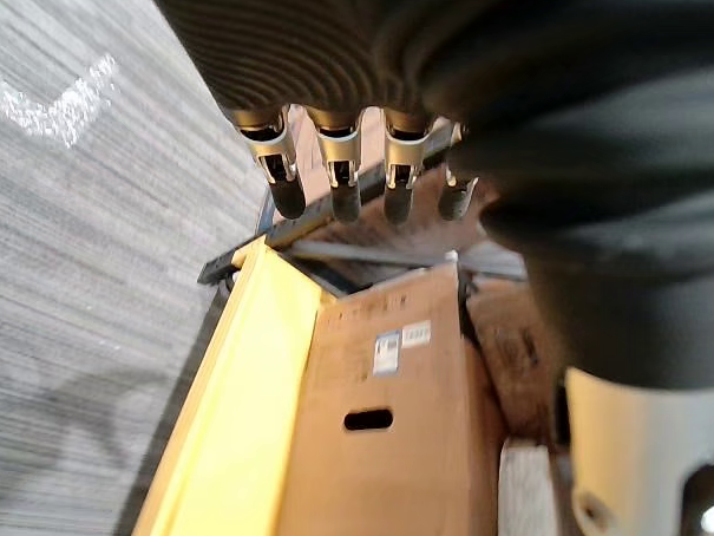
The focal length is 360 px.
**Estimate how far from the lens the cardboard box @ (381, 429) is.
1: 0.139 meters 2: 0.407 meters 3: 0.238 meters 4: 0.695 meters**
2: 0.407 meters

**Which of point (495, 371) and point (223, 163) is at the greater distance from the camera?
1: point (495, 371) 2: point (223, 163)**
2: point (223, 163)

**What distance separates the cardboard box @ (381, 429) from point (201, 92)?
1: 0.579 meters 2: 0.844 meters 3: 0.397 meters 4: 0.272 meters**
2: 0.844 meters

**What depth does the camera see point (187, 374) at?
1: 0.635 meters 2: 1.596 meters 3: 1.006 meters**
1: 0.635 meters

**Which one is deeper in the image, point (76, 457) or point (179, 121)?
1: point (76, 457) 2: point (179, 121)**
2: point (179, 121)

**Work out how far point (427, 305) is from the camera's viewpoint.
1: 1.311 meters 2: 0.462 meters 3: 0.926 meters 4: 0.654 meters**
2: 0.462 meters

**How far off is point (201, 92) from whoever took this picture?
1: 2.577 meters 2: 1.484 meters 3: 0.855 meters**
3: 0.855 meters

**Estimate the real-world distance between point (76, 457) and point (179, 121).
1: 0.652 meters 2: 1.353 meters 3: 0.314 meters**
1: 0.652 meters

